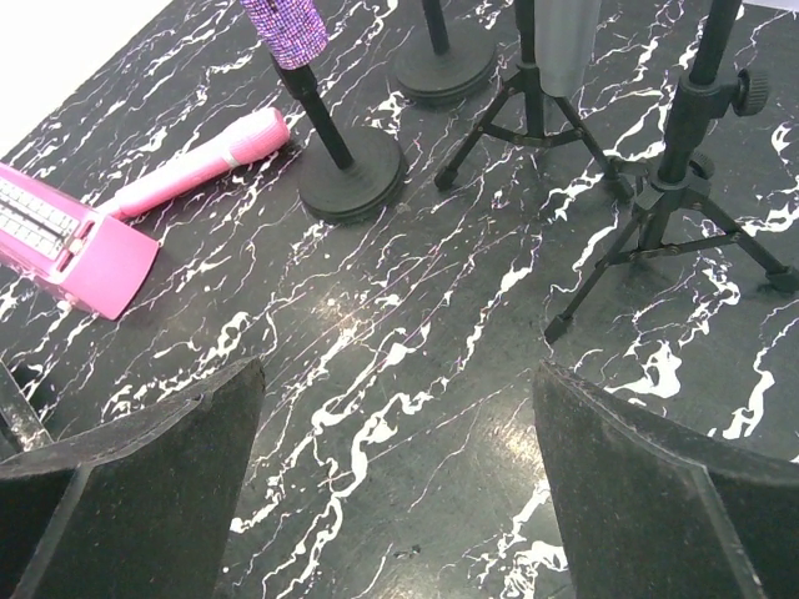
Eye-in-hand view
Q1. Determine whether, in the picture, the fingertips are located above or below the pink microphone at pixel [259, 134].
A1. below

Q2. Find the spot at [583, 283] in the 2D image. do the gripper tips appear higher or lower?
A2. lower

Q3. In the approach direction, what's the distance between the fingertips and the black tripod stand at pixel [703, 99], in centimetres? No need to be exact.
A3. 13

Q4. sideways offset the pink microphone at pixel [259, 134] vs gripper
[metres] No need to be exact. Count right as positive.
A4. -0.14

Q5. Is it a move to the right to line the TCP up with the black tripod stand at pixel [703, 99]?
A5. yes

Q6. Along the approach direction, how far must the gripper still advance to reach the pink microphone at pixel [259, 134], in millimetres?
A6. 373

